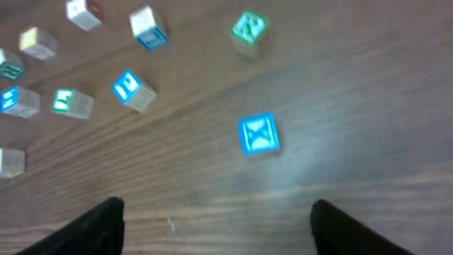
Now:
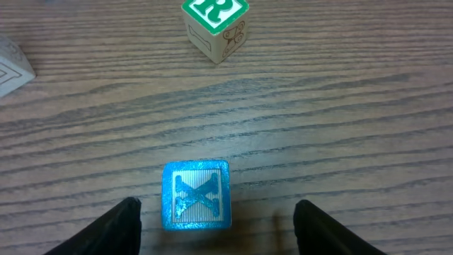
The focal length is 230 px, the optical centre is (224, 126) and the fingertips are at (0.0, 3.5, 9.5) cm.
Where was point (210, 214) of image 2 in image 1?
[267, 142]
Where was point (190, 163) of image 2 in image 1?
[251, 119]
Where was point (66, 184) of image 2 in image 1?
[188, 148]
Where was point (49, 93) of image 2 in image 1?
[166, 102]
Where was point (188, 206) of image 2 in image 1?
[255, 141]
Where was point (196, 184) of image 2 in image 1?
[256, 128]
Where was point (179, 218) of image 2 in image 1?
[251, 148]
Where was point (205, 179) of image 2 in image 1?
[260, 124]
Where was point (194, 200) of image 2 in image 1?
[257, 137]
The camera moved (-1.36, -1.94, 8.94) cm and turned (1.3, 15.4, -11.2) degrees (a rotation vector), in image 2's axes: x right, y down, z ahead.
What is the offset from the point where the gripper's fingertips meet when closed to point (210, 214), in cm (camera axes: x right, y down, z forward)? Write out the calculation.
Same point in image 1: (267, 142)
Lens distortion: small
Corrected for the turn = (267, 142) rotated by (-1.3, -15.4, 11.2) degrees = (201, 149)
Parallax in y = 149 − 214 = -65 px
Pixels from centre = 149 − 126 = 23 px
Depth = (focal length × move down − pixels from centre × move ahead) ÷ parallax = (230 × (-1.94) − 23 × 8.94) ÷ (-65) = (-446.2 − 205.62) ÷ (-65) = -651.82 ÷ (-65) = 10.0 cm
Right of the camera = (x − centre x) × depth ÷ focal length = (210 − 224) × 10.0 ÷ 230 = -0.6 cm
Down from the camera = (y − centre y) × depth ÷ focal length = (214 − 126) × 10.0 ÷ 230 = 3.8 cm
Offset = (right, down, depth) − fingertips = (-0.6, 3.8, 10.0) − (0.0, 3.5, 9.5) = (-0.6, 0.3, 0.5) cm
Between the fingers? yes
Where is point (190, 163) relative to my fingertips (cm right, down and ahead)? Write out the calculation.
Same point in image 1: (251, 119)
Lens distortion: small
Corrected for the turn = (251, 119) rotated by (-1.3, -15.4, 11.2) degrees = (190, 124)
Parallax in y = 124 − 163 = -39 px
Pixels from centre = 124 − 126 = -2 px
Depth = (focal length × move down − pixels from centre × move ahead) ÷ parallax = (230 × (-1.94) − (-2) × 8.94) ÷ (-39) = (-446.2 − (-17.88)) ÷ (-39) = -428.32 ÷ (-39) = 11.0 cm
Right of the camera = (x − centre x) × depth ÷ focal length = (190 − 224) × 11.0 ÷ 230 = -1.6 cm
Down from the camera = (y − centre y) × depth ÷ focal length = (163 − 126) × 11.0 ÷ 230 = 1.8 cm
Offset = (right, down, depth) − fingertips = (-1.6, 1.8, 11.0) − (0.0, 3.5, 9.5) = (-1.6, -1.7, 1.5) cm
Between the fingers? no
